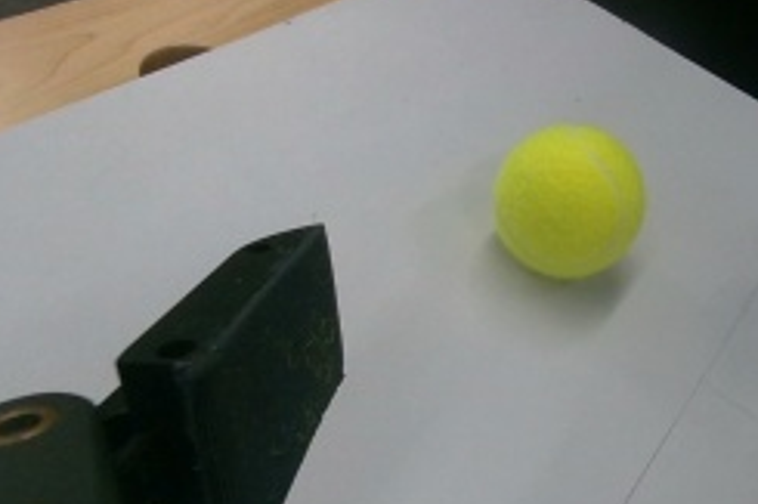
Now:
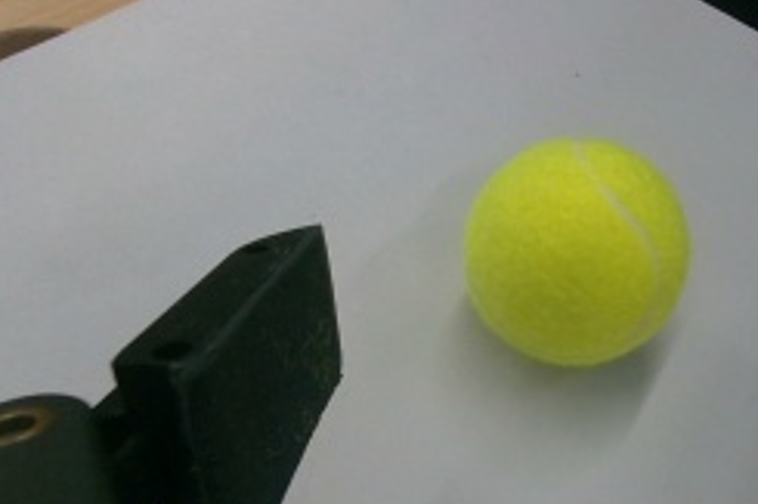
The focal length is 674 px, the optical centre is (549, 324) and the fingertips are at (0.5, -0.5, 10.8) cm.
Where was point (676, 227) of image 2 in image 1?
[636, 181]
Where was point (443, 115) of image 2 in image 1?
[477, 121]
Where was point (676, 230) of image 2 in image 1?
[634, 181]
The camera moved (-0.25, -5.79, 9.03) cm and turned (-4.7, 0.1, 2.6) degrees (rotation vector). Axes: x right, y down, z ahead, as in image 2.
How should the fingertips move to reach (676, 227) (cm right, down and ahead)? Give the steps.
In image 1: (636, 181)
Lens distortion: small
Corrected for the turn = (636, 181) rotated by (4.7, -0.1, -2.6) degrees = (629, 118)
Parallax in y = 118 - 227 = -109 px
Pixels from centre = 118 - 324 = -206 px
Depth = (focal length * move down - pixels from centre * move ahead) / parallax = (674 * (-5.79) - (-206) * 9.03) / (-109) = (-3902.46 - (-1860.18)) / (-109) = -2042.28 / (-109) = 18.7 cm
Right of the camera = (x - centre x) * depth / focal length = (676 - 549) * 18.7 / 674 = 3.5 cm
Down from the camera = (y - centre y) * depth / focal length = (227 - 324) * 18.7 / 674 = -2.7 cm
Offset = (right, down, depth) - fingertips = (3.5, -2.7, 18.7) - (0.5, -0.5, 10.8) = (3.0, -2.2, 7.9) cm
Between the fingers? no
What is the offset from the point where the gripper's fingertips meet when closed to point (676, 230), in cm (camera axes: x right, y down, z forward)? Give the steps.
In image 1: (634, 181)
Lens distortion: small
Corrected for the turn = (634, 181) rotated by (4.7, -0.1, -2.6) degrees = (627, 118)
Parallax in y = 118 - 230 = -112 px
Pixels from centre = 118 - 324 = -206 px
Depth = (focal length * move down - pixels from centre * move ahead) / parallax = (674 * (-5.79) - (-206) * 9.03) / (-112) = (-3902.46 - (-1860.18)) / (-112) = -2042.28 / (-112) = 18.2 cm
Right of the camera = (x - centre x) * depth / focal length = (676 - 549) * 18.2 / 674 = 3.4 cm
Down from the camera = (y - centre y) * depth / focal length = (230 - 324) * 18.2 / 674 = -2.5 cm
Offset = (right, down, depth) - fingertips = (3.4, -2.5, 18.2) - (0.5, -0.5, 10.8) = (2.9, -2.0, 7.4) cm
Between the fingers? no
